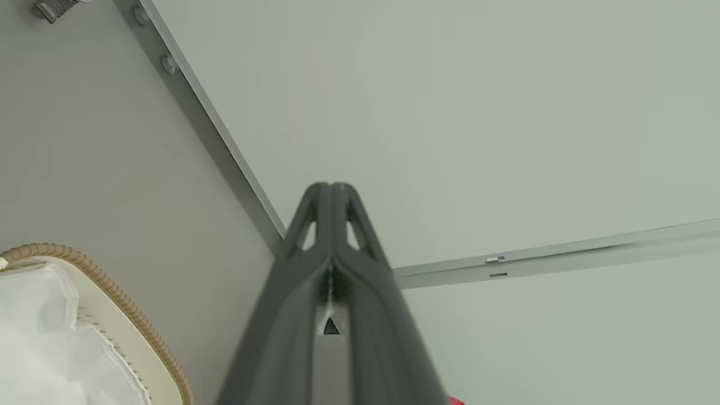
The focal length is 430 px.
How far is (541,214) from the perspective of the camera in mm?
828

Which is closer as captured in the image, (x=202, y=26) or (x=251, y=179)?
(x=202, y=26)

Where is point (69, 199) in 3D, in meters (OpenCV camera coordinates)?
(-0.383, -0.003, 0.521)

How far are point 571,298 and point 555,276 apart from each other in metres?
0.08

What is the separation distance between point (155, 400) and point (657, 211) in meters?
0.86

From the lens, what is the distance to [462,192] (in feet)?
2.65

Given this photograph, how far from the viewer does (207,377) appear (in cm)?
71.0

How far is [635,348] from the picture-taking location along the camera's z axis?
1052 millimetres

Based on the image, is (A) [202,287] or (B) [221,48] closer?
(B) [221,48]

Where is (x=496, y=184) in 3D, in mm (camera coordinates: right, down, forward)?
(246, -35, 792)

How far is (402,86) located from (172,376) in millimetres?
521

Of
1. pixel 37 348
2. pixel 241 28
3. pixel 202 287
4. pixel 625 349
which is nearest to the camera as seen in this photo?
pixel 37 348

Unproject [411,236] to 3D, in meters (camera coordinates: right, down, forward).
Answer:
(0.107, 0.068, 0.894)

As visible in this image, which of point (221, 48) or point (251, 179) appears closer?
point (221, 48)

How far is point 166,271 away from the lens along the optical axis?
66.8cm

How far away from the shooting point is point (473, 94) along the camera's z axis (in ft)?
2.23

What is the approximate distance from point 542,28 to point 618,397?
3.450ft

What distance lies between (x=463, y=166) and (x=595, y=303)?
1.544ft

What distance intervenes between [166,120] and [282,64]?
23.9 centimetres

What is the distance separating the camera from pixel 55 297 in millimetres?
383

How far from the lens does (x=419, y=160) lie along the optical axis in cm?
77.0

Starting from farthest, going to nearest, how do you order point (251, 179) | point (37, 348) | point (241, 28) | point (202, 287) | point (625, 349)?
point (625, 349), point (251, 179), point (202, 287), point (241, 28), point (37, 348)

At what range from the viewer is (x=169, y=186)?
70.1 cm
